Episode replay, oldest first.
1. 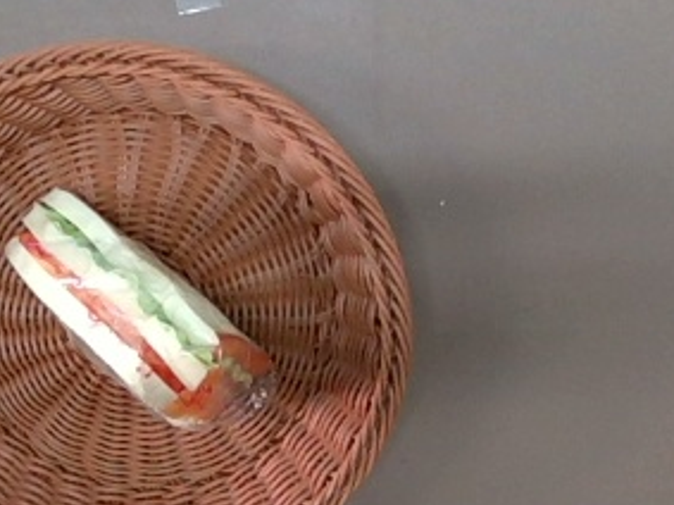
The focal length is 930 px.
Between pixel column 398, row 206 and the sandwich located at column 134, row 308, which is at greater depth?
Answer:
pixel column 398, row 206
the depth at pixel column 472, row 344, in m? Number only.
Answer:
0.531
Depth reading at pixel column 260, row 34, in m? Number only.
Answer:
0.493
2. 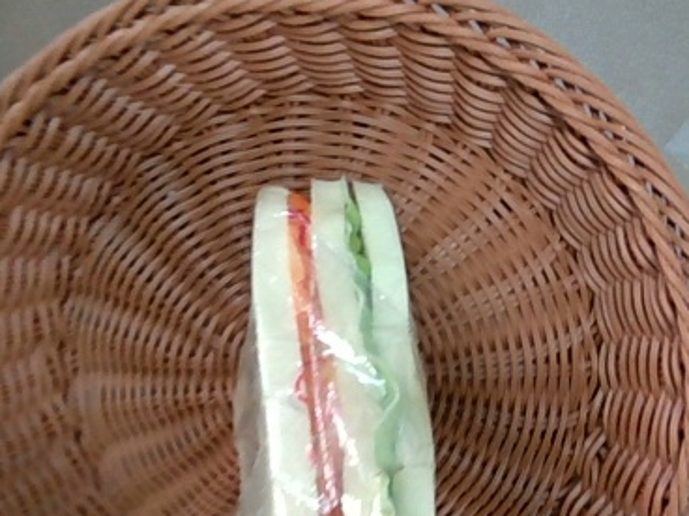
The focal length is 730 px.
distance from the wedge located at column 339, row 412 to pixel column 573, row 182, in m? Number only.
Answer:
0.117
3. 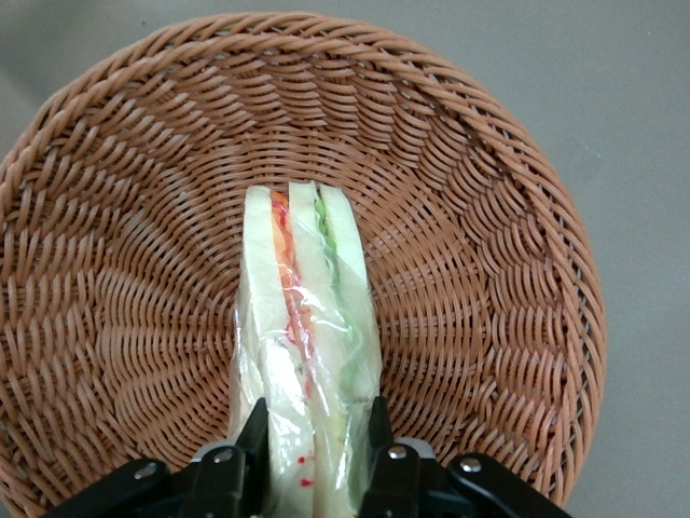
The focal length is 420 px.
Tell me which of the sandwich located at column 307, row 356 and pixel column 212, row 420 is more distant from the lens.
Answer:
pixel column 212, row 420
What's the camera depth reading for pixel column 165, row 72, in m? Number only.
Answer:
0.188
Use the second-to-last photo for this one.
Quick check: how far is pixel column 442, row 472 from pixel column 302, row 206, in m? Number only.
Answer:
0.123
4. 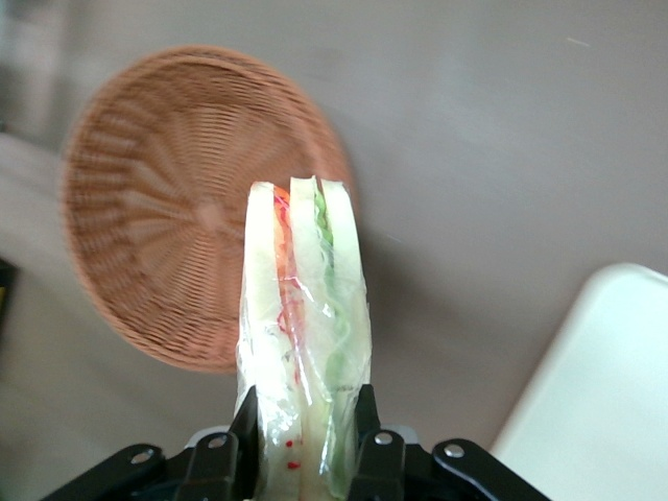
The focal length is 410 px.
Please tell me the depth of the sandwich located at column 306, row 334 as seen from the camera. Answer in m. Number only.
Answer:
0.147
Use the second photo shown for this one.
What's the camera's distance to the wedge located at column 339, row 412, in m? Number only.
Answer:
0.209
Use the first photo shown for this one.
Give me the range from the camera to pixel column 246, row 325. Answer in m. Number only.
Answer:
0.515
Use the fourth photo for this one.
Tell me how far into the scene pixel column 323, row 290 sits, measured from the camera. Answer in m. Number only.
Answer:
0.159
